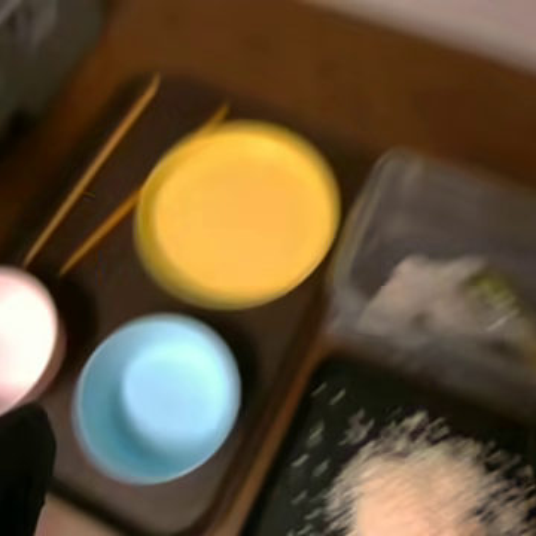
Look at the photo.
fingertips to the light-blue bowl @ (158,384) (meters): 0.331
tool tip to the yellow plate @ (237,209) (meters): 0.388
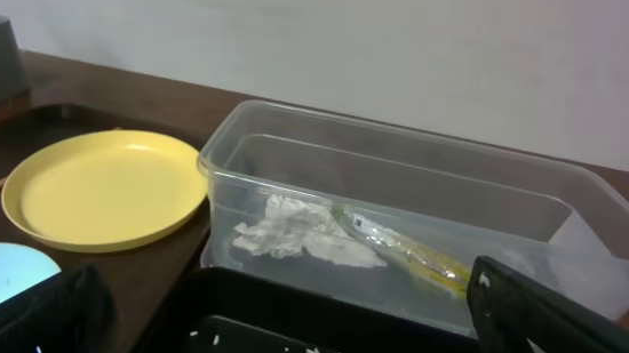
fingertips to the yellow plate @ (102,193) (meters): 0.317
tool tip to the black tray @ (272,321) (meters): 0.181
